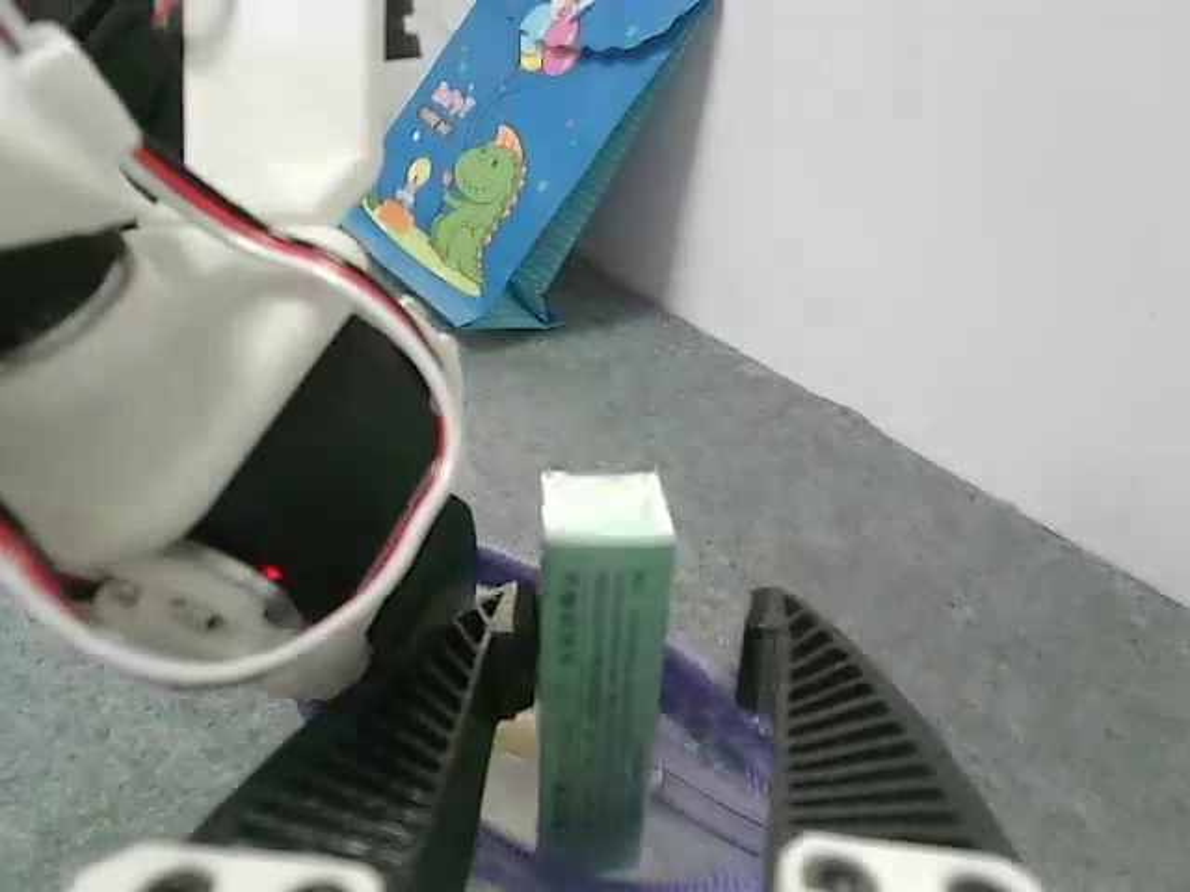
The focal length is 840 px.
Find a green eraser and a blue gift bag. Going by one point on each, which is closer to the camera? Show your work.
Green eraser: pixel (607, 669), depth ≈ 11.5 cm
Blue gift bag: pixel (519, 147), depth ≈ 58.0 cm
Depths: 11.5 < 58.0
Answer: green eraser
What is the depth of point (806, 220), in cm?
52.6
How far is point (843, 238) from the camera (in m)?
0.512
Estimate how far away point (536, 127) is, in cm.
57.4
